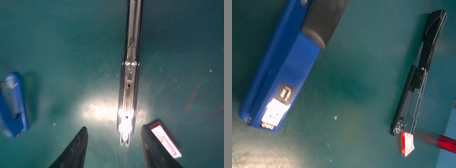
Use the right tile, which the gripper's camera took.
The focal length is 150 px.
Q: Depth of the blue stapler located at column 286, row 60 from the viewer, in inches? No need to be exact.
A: 5 inches
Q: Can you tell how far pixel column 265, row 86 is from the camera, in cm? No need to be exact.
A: 13 centimeters
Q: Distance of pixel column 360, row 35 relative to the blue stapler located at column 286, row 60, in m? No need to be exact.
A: 0.14 meters
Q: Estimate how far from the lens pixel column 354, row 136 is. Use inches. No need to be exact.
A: 10 inches
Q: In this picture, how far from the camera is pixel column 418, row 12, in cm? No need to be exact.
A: 35 centimeters
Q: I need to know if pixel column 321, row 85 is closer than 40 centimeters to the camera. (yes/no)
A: Yes
